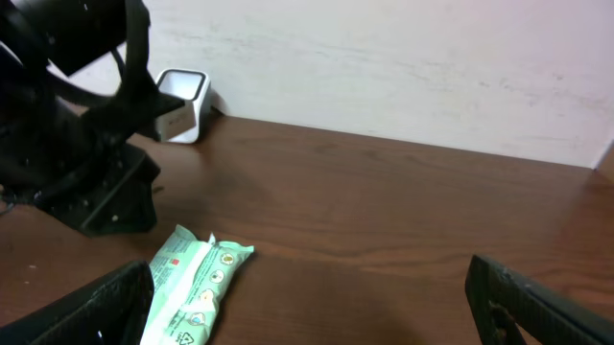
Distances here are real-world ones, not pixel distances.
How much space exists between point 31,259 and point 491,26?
0.67 metres

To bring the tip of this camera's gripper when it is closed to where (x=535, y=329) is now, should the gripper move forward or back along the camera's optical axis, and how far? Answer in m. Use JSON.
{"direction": "back", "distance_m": 0.027}

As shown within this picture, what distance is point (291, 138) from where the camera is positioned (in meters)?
0.56

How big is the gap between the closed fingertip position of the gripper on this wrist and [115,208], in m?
0.17

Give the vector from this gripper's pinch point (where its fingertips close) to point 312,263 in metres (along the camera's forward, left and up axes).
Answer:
(0.220, -0.008, -0.058)

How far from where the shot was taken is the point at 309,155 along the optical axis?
51.1cm

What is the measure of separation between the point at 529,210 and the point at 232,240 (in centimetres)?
42.2

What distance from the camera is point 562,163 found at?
607 millimetres

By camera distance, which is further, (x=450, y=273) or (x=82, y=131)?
(x=450, y=273)

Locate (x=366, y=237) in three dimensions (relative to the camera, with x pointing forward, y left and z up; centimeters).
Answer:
(35.8, -7.2, -7.6)

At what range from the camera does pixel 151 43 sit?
0.56 m

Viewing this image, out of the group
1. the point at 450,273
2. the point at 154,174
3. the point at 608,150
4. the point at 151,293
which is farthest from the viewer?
the point at 608,150

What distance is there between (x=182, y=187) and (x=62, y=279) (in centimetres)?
16.0

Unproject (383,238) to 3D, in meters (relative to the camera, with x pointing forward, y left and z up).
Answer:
(0.360, -0.091, -0.077)

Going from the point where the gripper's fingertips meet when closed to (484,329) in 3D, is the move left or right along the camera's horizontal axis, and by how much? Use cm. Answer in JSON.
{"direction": "right", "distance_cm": 5.1}

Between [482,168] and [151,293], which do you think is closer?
[151,293]

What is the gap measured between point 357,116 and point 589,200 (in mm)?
403

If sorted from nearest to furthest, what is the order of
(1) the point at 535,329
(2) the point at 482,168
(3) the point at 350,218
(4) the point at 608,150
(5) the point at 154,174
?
(1) the point at 535,329 < (5) the point at 154,174 < (3) the point at 350,218 < (2) the point at 482,168 < (4) the point at 608,150

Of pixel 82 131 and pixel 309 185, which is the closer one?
pixel 82 131

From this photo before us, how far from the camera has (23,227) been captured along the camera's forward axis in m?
0.31

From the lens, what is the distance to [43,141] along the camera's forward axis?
0.17 m

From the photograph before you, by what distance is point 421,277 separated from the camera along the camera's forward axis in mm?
316

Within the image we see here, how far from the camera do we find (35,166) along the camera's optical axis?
6.80 inches

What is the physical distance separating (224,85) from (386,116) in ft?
1.02

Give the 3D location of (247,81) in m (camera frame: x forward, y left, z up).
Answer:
(0.578, 0.106, 0.166)

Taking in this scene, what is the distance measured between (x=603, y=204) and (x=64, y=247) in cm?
73.4

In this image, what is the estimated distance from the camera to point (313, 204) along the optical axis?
1.315ft
